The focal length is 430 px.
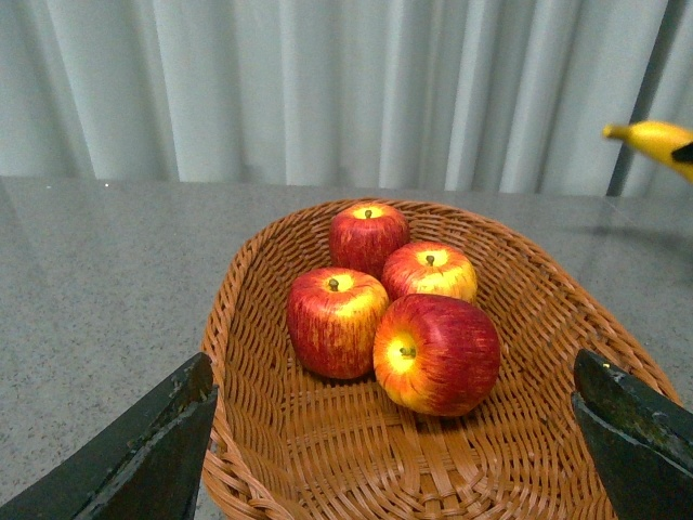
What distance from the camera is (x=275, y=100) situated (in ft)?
2.035

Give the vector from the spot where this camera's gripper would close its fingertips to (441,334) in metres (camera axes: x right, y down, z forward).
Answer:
(0.040, 0.013, 0.121)

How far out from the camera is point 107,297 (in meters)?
0.390

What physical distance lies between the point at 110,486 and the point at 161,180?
718 mm

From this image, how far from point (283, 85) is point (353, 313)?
1.398 ft

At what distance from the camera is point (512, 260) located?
34.6 cm

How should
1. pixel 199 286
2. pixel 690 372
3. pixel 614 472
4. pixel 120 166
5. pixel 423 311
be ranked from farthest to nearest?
pixel 120 166 > pixel 199 286 > pixel 690 372 > pixel 423 311 > pixel 614 472

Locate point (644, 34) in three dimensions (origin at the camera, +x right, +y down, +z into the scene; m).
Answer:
(0.373, -0.291, 0.536)

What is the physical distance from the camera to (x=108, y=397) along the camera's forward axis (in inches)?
11.29

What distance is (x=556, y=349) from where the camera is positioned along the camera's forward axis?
280 millimetres

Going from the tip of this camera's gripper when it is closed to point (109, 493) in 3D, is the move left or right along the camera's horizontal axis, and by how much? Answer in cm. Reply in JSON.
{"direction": "left", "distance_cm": 4.3}

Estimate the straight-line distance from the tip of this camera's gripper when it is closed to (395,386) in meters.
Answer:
0.143

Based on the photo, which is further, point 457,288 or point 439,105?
point 439,105

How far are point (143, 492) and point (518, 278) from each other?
315 millimetres

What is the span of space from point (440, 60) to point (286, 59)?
20.8 cm

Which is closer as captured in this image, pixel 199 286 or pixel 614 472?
pixel 614 472

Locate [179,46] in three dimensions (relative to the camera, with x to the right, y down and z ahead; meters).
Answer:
(-0.220, -0.291, 0.565)

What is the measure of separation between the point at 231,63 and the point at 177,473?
0.633 meters

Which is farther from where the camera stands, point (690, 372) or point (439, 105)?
point (439, 105)

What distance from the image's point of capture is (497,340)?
24.0 centimetres

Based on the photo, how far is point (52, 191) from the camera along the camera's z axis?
24.43 inches

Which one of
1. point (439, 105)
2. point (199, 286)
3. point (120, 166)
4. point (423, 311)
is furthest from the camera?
point (120, 166)

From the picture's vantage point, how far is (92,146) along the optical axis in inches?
25.28

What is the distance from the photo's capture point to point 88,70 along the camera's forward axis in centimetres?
58.7

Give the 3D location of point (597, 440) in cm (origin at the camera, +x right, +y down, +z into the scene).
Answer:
(5.3, 3.7, 9.1)

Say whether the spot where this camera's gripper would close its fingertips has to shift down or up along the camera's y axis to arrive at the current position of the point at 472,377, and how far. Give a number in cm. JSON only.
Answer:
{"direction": "down", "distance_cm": 3.6}

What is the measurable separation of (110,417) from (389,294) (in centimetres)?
19.7
